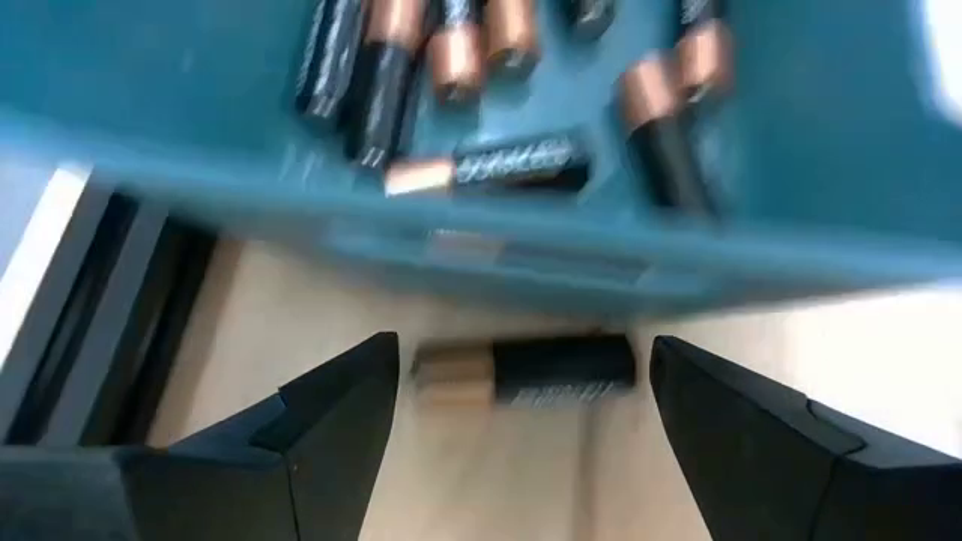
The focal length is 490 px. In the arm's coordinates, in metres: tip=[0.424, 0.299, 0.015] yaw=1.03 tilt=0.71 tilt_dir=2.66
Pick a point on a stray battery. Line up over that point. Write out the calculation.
Stray battery: at (523, 370)
Going straight down, the gripper lands at: (530, 359)
Error right in the image ~ -0.002 m
Error up in the image ~ -0.002 m
Image right, in the arm's axes = (cos(yaw), sin(yaw)) = (cos(1.03), sin(1.03)) = (0.515, 0.857)
Image up, in the arm's axes = (-sin(yaw), cos(yaw)) = (-0.857, 0.515)
Move = error right * image right + error up * image up = -0.002 * (0.515, 0.857) + (-0.002) * (-0.857, 0.515) = (0.001, -0.003) m
New position = tip + move = (0.424, 0.299) + (0.001, -0.003) = (0.425, 0.296) m
Length of the move = sqrt(0.001**2 + (-0.003)**2) = 0.003 m
Lined up to begin with (within 0.02 m)? 0.003 < 0.02, so yes
